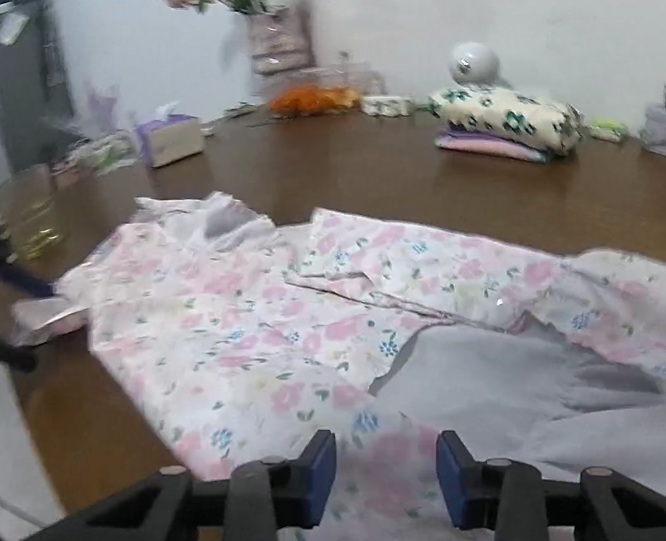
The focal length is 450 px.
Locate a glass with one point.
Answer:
[34, 214]

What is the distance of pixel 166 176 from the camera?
645 millimetres

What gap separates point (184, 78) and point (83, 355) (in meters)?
1.335

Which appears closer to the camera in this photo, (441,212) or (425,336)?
(425,336)

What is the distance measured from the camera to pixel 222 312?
28.5 centimetres

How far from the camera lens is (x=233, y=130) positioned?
839mm

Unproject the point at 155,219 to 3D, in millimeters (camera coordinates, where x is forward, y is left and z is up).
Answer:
(428, 173, 54)

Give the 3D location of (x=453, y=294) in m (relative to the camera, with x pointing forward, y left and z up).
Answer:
(0.253, -0.068, -0.013)

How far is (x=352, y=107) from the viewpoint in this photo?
81.8 cm

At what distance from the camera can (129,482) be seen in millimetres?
195

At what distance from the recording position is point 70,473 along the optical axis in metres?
0.204

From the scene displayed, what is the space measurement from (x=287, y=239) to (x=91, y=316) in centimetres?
16.1

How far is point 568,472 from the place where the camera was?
150 millimetres

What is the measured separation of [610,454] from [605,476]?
0.314 feet

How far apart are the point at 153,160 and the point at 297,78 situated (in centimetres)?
35.4

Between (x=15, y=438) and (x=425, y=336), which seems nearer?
(x=425, y=336)

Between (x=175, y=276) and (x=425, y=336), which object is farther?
(x=175, y=276)

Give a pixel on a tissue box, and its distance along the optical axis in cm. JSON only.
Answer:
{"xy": [169, 141], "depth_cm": 69.7}

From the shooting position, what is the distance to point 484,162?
1.576ft

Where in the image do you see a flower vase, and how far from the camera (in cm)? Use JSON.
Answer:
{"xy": [276, 41], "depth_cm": 86.1}
